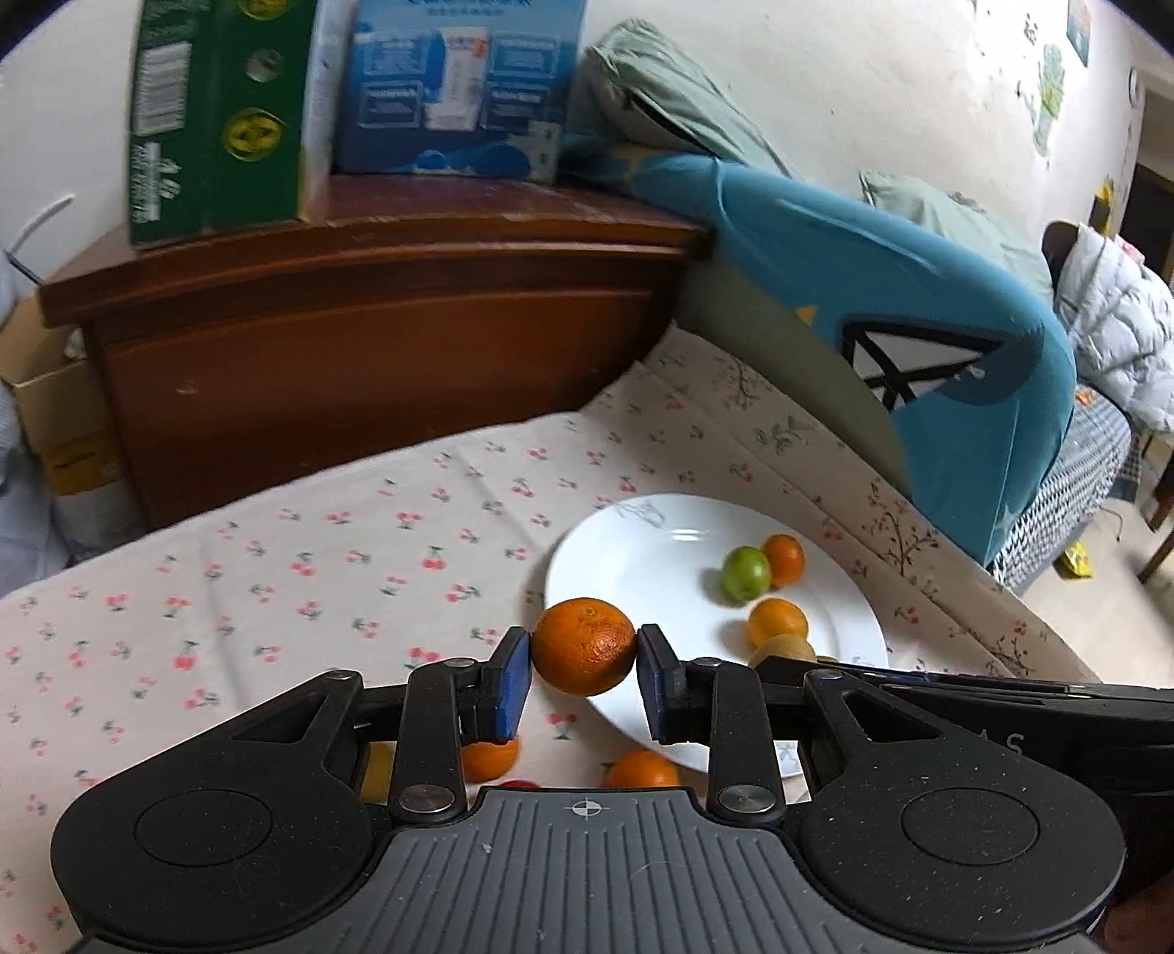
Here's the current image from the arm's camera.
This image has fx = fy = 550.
Operator: Could you tell me the width of the green fruit seen at (x=748, y=568), in centimeters? Answer in a sentence.
Robot: To grasp the green fruit seen at (x=748, y=568), the gripper must open about 2.9cm.
Operator: Depth-wise, the plate seen at (x=646, y=555) or the blue box seen at (x=458, y=87): which comes first? Answer in a sentence.
Robot: Of the plate seen at (x=646, y=555) and the blue box seen at (x=458, y=87), the shallower in depth is the plate.
Operator: Between the orange seen at (x=580, y=643) and the green box seen at (x=234, y=97), which is at greater depth? Answer in a sentence.
Robot: Seen from the camera, of the orange seen at (x=580, y=643) and the green box seen at (x=234, y=97) the further one is the green box.
